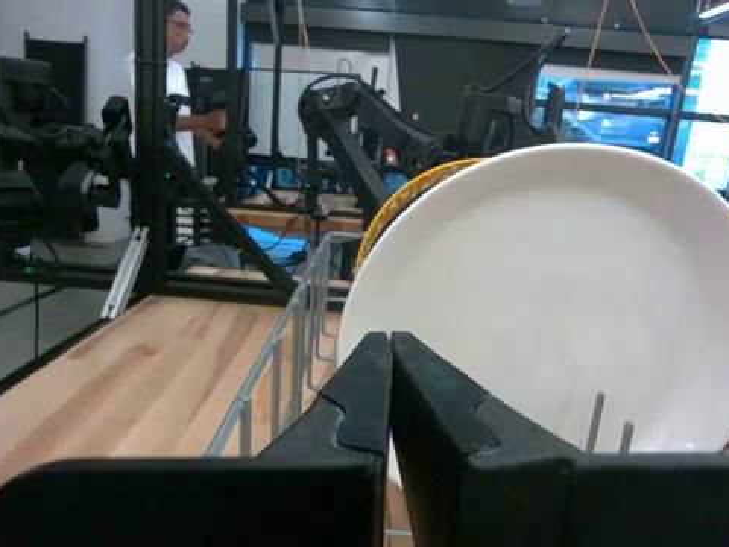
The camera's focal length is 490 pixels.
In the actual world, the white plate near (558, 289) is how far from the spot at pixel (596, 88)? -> ~4.85m
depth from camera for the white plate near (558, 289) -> ~0.27m
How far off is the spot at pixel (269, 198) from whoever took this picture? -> ~2.32m
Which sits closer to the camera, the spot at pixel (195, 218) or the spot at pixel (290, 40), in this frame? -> the spot at pixel (195, 218)
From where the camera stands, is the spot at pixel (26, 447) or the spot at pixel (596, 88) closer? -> the spot at pixel (26, 447)
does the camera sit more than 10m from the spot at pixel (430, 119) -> no
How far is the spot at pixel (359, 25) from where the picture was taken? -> ~4.63m
